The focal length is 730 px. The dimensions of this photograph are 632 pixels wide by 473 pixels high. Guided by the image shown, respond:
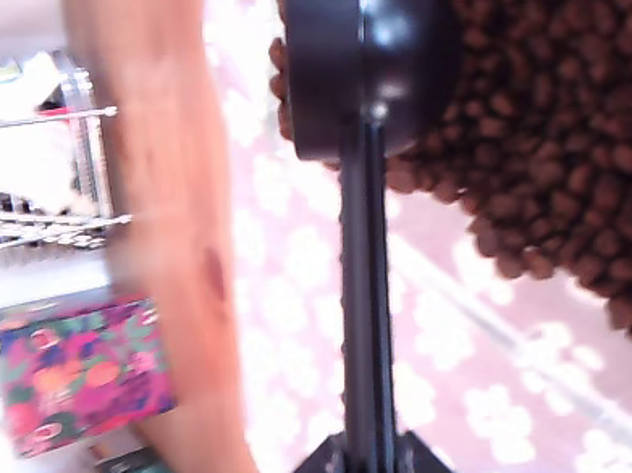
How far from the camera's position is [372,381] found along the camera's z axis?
4.76 inches

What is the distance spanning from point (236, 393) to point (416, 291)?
0.225 metres

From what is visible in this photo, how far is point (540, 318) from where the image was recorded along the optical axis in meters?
0.252

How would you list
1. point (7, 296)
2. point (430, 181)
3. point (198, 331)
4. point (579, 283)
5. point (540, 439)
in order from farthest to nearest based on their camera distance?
1. point (7, 296)
2. point (198, 331)
3. point (540, 439)
4. point (430, 181)
5. point (579, 283)

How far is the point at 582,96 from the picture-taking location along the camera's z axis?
0.187 metres

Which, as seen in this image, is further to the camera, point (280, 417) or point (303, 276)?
point (280, 417)

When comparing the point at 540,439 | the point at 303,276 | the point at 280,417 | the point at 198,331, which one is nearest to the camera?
the point at 540,439

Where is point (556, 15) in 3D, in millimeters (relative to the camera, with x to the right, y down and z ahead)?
(60, -55, 185)

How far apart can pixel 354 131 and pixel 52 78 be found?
45.6 cm

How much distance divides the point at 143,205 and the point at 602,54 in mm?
426

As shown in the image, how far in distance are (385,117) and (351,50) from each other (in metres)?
0.015

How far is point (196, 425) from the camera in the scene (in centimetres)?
57.0

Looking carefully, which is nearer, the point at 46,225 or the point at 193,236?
the point at 193,236

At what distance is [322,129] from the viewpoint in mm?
153

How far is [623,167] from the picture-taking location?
181 millimetres

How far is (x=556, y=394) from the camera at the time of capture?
252mm

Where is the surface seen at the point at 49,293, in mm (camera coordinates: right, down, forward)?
(-229, 49, 637)

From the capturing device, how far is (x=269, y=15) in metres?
0.353

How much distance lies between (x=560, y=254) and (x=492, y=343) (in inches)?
3.50

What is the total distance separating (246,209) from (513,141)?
229 millimetres

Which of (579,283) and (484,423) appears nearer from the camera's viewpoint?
(579,283)

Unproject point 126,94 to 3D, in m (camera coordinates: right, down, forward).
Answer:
(-0.133, -0.099, 0.533)

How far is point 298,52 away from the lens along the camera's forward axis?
0.488 feet
